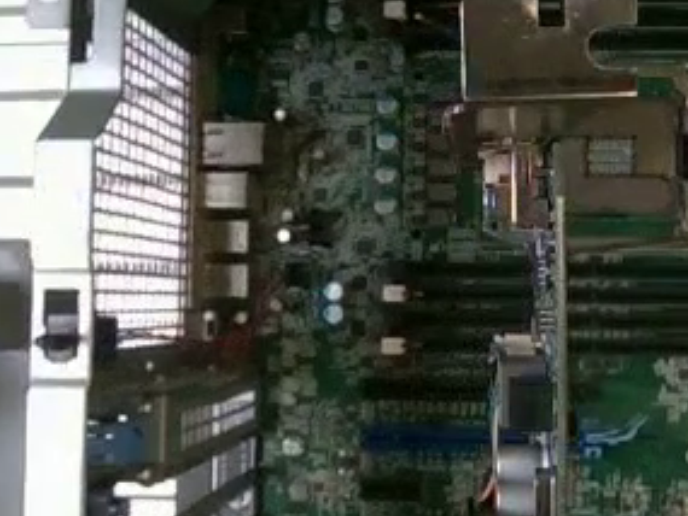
point 8,319-point 194,18 closer to camera: point 194,18
point 175,22-point 223,22 closer to camera: point 175,22
point 194,18 to point 8,319 dist: 16.2 centimetres
distance camera to point 228,223: 38.9 centimetres
straight-line distance point 218,68 to point 175,22: 6.5 centimetres
